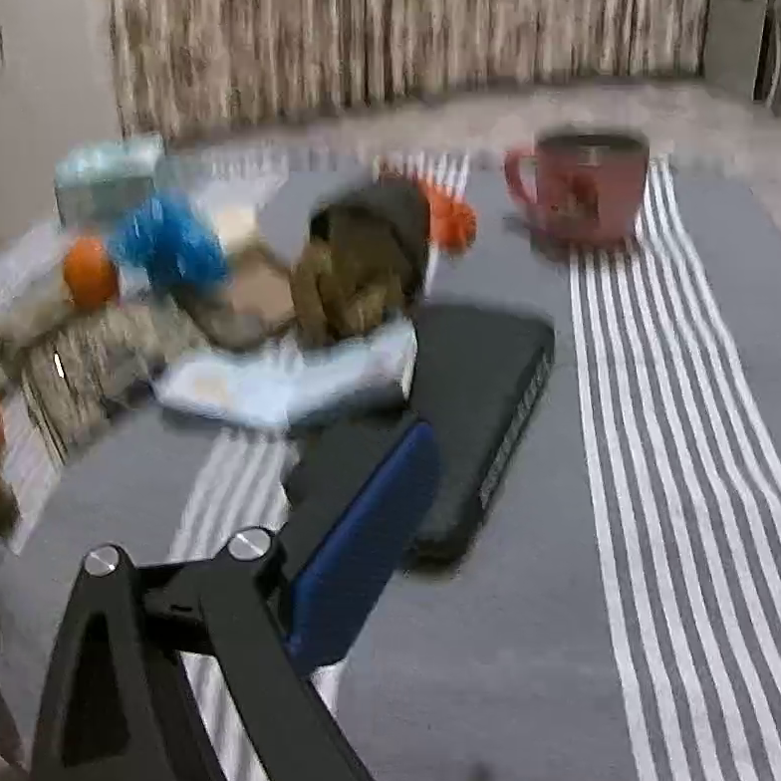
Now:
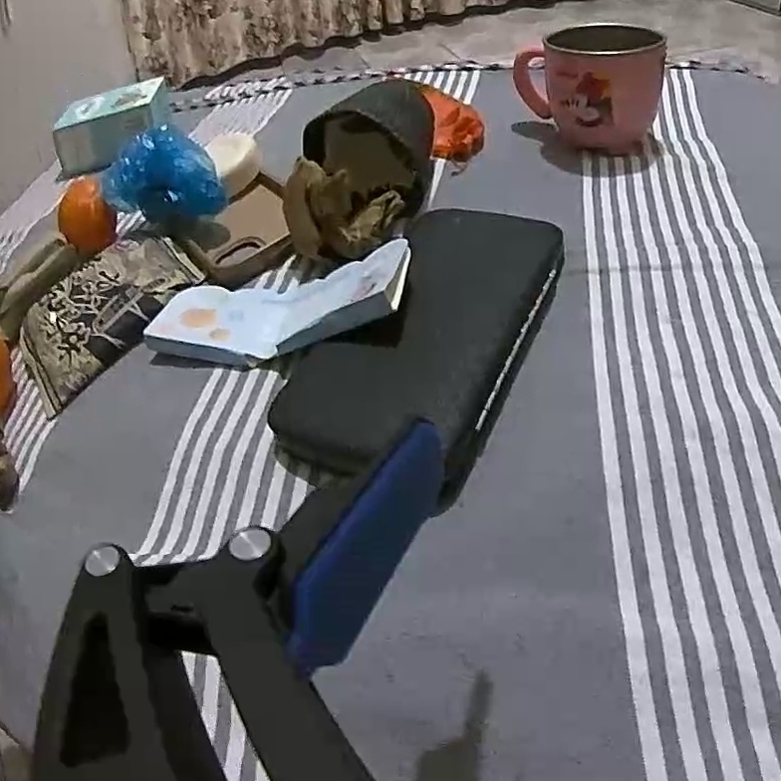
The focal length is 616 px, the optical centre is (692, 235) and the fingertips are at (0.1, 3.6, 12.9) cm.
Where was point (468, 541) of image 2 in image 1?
[474, 603]
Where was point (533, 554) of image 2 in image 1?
[535, 614]
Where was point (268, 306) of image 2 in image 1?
[277, 384]
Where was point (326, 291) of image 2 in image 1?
[334, 372]
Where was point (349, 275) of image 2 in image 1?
[356, 358]
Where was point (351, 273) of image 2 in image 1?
[358, 356]
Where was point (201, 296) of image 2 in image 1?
[210, 366]
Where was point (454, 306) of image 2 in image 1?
[454, 389]
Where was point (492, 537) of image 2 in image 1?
[497, 599]
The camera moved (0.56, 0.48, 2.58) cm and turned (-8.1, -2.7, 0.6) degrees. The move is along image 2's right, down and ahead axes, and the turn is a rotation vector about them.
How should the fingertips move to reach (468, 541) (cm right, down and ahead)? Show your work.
Match in image 1: (474, 603)
Lens distortion: too large to triangulate
Estimated depth ≈ 16.4 cm
Right of the camera ≈ -6.9 cm
Down from the camera ≈ 9.4 cm
From the fingertips = (right, down, depth) − fingertips = (-6.9, 9.4, 16.4) − (0.1, 3.6, 12.9) = (-7.0, 5.8, 3.5) cm
Between the fingers? no
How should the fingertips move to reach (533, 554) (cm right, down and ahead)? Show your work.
Match in image 1: (535, 614)
Lens distortion: too large to triangulate
Estimated depth ≈ 16.4 cm
Right of the camera ≈ -4.8 cm
Down from the camera ≈ 9.7 cm
From the fingertips = (right, down, depth) − fingertips = (-4.8, 9.7, 16.4) − (0.1, 3.6, 12.9) = (-4.9, 6.1, 3.5) cm
Between the fingers? no
